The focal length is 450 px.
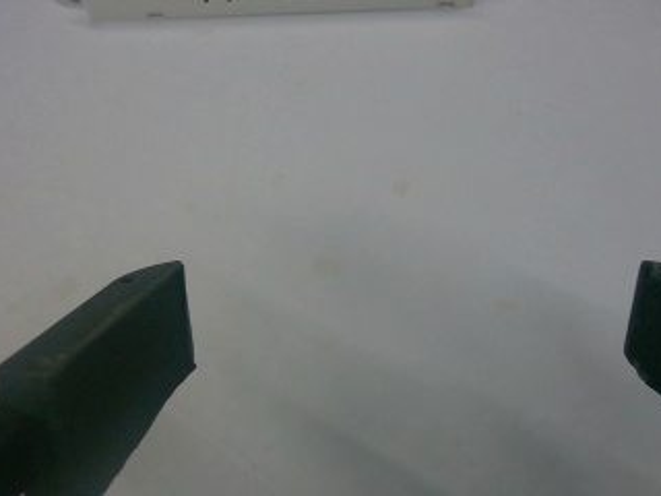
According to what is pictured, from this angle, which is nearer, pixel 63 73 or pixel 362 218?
pixel 362 218

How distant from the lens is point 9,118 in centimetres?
22.4

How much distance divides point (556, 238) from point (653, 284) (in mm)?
75

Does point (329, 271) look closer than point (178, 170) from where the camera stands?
Yes

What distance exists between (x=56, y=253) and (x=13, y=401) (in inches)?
5.09

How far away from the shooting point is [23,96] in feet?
0.769

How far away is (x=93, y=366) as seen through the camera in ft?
0.219

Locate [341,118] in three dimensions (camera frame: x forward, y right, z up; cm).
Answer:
(19.8, 0.5, 5.7)

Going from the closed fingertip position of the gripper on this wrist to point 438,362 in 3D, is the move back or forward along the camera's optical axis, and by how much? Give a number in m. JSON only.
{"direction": "forward", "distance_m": 0.020}

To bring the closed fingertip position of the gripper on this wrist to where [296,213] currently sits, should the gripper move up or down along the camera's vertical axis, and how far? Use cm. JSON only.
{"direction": "up", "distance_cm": 2.1}

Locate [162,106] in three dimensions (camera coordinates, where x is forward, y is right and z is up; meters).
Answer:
(0.217, -0.079, 0.067)

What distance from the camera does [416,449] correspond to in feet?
0.389

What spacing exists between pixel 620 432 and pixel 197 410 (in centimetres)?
11.8

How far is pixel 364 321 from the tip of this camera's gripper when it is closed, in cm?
3.4

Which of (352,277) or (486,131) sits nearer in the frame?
(352,277)

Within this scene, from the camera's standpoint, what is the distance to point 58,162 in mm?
202

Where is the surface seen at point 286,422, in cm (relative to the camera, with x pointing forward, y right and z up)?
(12.7, -1.2, -4.9)

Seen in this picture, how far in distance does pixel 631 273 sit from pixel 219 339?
0.135 metres

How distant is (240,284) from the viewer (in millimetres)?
155

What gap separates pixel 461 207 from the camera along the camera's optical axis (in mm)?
162

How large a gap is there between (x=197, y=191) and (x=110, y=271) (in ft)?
0.143

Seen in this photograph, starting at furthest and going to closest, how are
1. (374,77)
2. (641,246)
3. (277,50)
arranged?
(277,50)
(374,77)
(641,246)

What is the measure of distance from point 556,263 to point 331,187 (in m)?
0.086

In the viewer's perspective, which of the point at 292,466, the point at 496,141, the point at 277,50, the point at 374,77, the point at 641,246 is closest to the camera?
the point at 292,466

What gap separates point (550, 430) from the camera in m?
0.116

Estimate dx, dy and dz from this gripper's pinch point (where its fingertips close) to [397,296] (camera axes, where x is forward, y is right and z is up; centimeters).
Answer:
(3.4, 0.5, -0.7)

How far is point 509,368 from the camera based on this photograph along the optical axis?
12.7 cm
